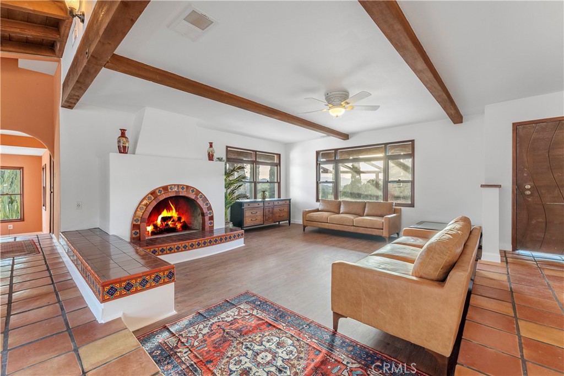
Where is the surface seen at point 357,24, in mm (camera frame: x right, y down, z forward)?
(651, -1414, 2053)

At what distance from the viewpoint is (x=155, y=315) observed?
219cm

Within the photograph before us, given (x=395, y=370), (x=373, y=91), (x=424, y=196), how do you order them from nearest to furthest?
1. (x=395, y=370)
2. (x=373, y=91)
3. (x=424, y=196)

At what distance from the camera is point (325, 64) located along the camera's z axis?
8.86 ft

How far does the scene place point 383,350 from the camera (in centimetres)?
179

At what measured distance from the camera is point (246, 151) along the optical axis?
6.82 m

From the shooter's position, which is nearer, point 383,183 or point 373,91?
point 373,91

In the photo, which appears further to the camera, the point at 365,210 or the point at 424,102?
the point at 365,210

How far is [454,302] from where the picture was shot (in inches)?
57.2

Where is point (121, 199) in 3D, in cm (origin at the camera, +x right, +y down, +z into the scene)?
(-251, 18, 370)

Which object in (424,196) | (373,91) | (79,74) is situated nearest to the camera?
(79,74)

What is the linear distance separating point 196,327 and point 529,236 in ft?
15.8

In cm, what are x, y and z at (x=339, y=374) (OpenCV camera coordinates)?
(37, 121, 154)

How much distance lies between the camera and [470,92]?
11.7 feet

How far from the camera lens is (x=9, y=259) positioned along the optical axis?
330 cm

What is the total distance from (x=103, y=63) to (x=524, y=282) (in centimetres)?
487

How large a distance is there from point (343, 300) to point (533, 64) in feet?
11.3

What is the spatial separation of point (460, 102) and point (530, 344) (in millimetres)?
3768

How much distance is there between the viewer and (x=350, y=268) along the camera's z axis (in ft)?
6.17

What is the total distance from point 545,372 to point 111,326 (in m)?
2.82

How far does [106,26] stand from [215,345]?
2554 millimetres

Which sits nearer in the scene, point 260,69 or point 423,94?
point 260,69

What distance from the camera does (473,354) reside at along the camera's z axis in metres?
1.49
